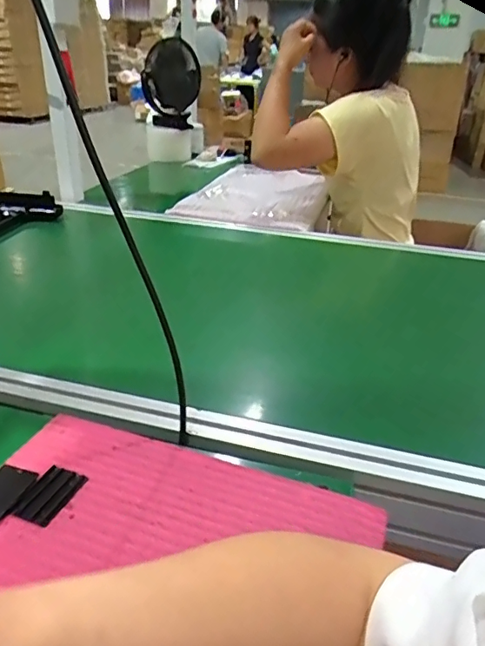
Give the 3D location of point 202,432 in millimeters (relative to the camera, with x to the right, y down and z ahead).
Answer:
(-40, 110, 510)

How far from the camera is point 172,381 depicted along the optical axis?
153.8 centimetres

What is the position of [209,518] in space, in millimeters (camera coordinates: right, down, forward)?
(-27, 156, 406)

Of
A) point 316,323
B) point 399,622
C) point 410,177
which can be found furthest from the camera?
point 316,323

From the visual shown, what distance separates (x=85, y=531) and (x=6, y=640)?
268mm

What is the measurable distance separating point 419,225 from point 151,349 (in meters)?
1.067

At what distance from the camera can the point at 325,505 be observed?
41.6cm

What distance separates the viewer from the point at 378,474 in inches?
18.36

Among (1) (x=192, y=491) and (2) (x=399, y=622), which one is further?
(1) (x=192, y=491)

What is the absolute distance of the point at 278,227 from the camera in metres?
1.064

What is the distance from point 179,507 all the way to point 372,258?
2.523 ft

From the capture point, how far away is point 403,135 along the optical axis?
1.141 metres

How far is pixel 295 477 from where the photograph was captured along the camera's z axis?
469 millimetres

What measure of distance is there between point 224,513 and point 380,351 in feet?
3.368

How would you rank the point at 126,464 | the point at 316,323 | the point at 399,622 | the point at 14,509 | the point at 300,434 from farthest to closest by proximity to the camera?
the point at 316,323, the point at 300,434, the point at 126,464, the point at 14,509, the point at 399,622

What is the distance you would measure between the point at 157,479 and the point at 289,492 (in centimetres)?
11.3

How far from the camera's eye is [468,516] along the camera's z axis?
1.492 ft

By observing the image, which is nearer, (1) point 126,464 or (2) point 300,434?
(1) point 126,464

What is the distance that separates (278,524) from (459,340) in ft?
2.960

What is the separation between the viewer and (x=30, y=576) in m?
0.356

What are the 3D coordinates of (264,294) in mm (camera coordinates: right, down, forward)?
(59, -75, 1353)

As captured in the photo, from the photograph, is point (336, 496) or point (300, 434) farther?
point (300, 434)

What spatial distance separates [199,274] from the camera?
1.351 m
